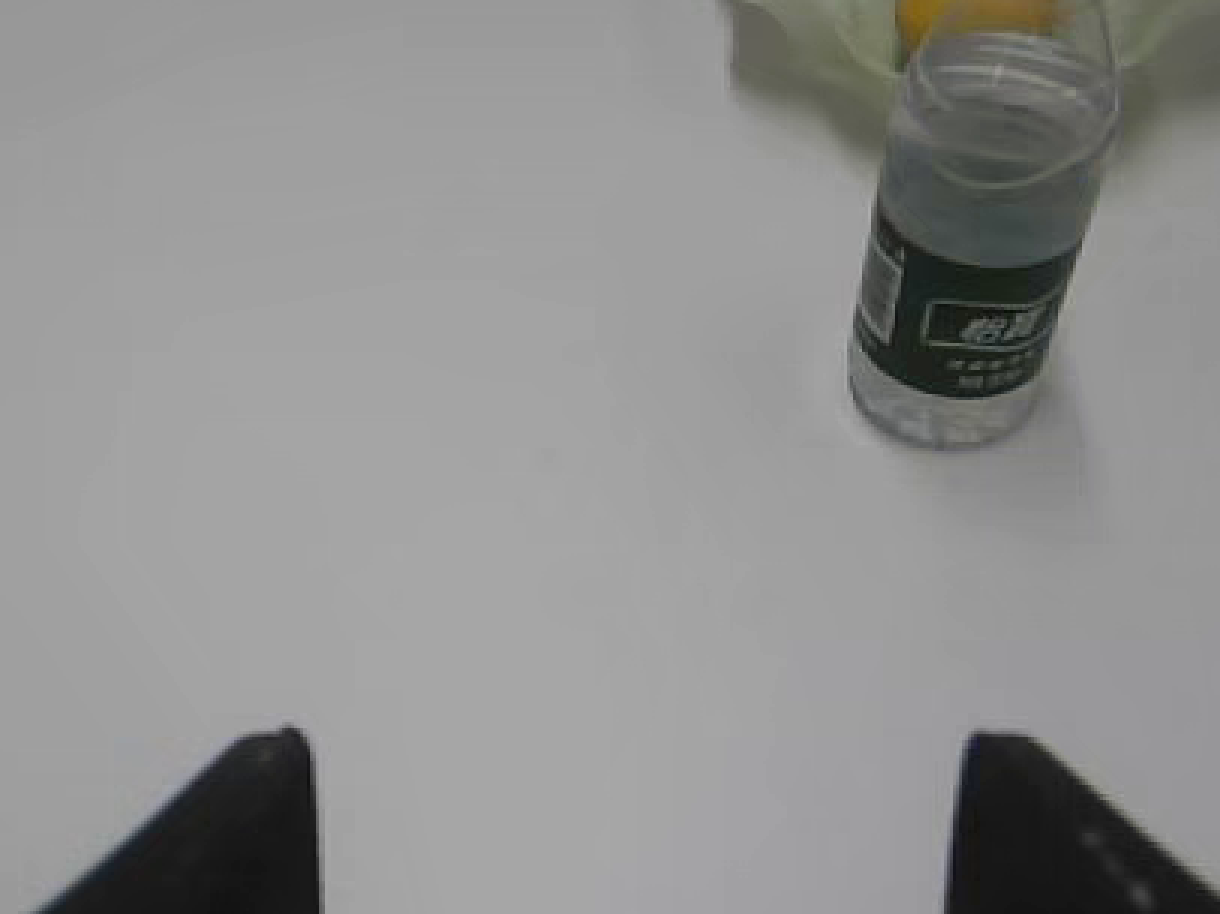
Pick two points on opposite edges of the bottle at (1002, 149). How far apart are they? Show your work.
True size ≈ 5.5 cm
Opposite edges: (891, 117), (1099, 177)
Size in the image = √((1099 − 891)² + (177 − 117)²) = 216 px
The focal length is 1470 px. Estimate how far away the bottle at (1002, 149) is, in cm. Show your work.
Distance from the camera = focal length × true size ÷ size in the image = 1470 × 5.5 ÷ 216 = 37.4 cm
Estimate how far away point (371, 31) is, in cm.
60.7
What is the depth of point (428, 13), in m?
0.614
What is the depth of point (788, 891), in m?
0.357
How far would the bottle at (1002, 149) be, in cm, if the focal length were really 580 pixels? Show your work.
Distance from the camera = focal length × true size ÷ size in the image = 580 × 5.5 ÷ 216 = 14.8 cm
